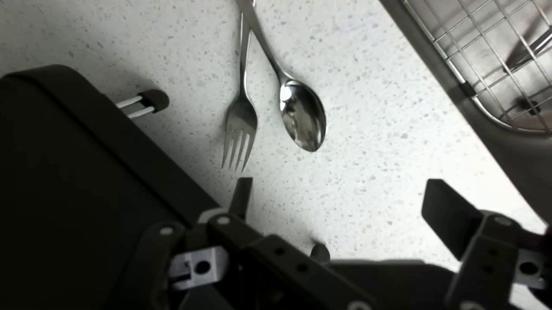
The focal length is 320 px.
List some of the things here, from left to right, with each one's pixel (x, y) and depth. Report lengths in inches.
1. silver fork: [242, 119], 9.8 in
2. silver spoon: [303, 115], 8.8 in
3. stainless steel sink: [476, 50], 14.9 in
4. metal wire sink rack: [498, 50], 14.7 in

